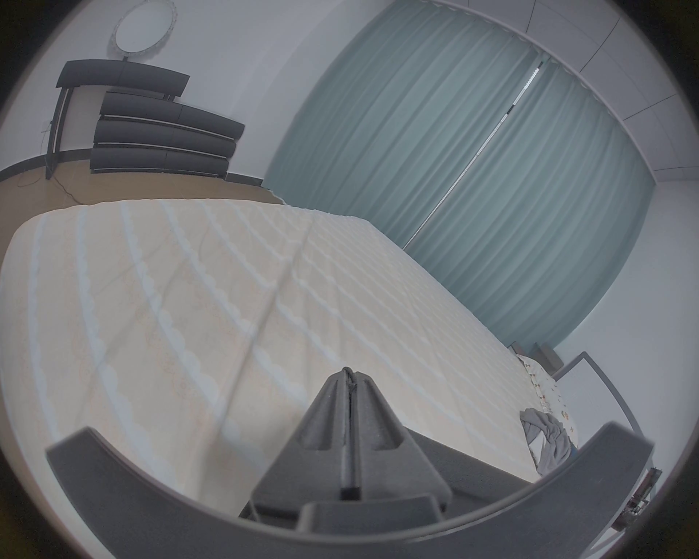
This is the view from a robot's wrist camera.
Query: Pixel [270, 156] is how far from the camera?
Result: 1679 mm.
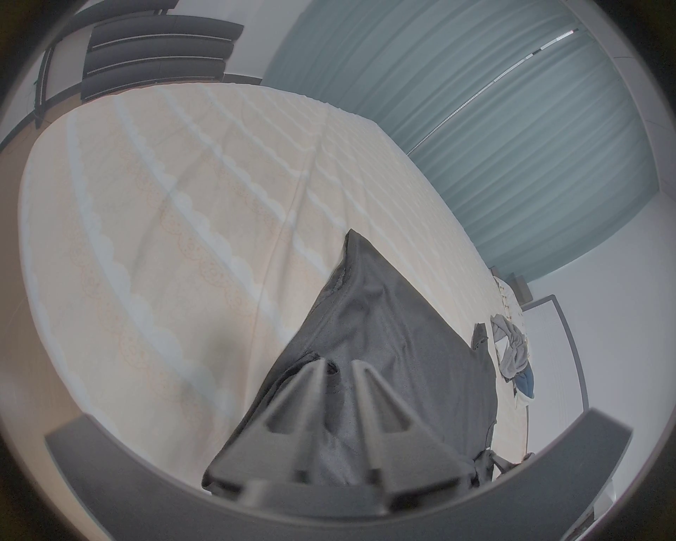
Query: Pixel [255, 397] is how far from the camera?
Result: 104 mm.
